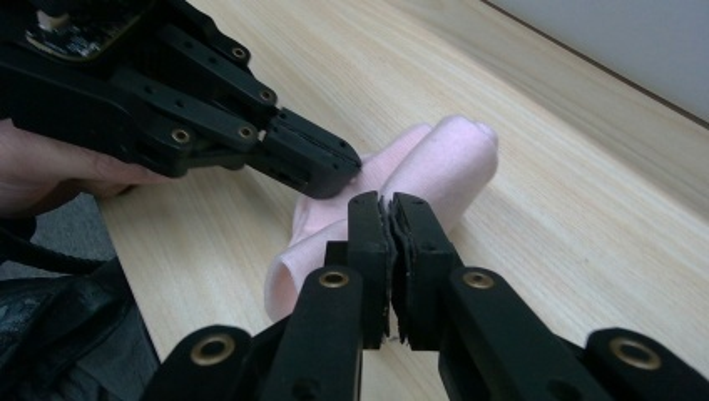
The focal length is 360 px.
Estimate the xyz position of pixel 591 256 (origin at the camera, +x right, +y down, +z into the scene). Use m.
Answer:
(0.097, 0.023, 0.148)

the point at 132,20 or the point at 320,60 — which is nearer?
the point at 132,20

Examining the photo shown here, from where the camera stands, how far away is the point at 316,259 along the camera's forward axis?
10.1cm

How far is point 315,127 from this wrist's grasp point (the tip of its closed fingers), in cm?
5.5

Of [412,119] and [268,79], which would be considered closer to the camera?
[412,119]

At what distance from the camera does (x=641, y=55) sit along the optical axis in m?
0.17

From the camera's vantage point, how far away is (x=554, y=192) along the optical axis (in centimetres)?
16.3

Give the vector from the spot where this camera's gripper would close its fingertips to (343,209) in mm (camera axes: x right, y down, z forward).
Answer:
(-13, -3, 39)

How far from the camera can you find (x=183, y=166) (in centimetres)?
12.5

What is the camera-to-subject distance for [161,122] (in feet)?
0.38

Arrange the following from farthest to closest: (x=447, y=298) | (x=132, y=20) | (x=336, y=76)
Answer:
(x=336, y=76), (x=132, y=20), (x=447, y=298)

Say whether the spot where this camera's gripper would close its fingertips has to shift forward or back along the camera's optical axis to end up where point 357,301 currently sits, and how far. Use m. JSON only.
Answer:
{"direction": "back", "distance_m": 0.051}

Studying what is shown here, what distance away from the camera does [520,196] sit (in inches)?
6.50

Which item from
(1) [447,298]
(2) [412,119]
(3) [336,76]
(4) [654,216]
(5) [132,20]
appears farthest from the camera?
(3) [336,76]

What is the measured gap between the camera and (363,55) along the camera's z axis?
0.22 metres

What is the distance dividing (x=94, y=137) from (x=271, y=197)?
3.17 inches

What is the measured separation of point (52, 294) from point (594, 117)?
0.29 m

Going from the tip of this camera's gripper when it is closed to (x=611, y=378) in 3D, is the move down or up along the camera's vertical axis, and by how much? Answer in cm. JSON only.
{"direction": "down", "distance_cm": 1.9}

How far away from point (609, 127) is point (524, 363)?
17.3 centimetres

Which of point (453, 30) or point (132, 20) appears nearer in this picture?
point (132, 20)

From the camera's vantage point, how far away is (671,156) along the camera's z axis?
0.16m

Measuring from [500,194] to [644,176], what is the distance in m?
0.06

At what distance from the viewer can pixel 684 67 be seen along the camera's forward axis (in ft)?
0.52

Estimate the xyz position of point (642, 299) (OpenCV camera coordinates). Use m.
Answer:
(0.111, 0.038, 0.138)

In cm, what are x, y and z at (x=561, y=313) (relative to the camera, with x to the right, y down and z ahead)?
(8.0, 4.4, 14.0)

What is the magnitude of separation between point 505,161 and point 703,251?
0.270 feet
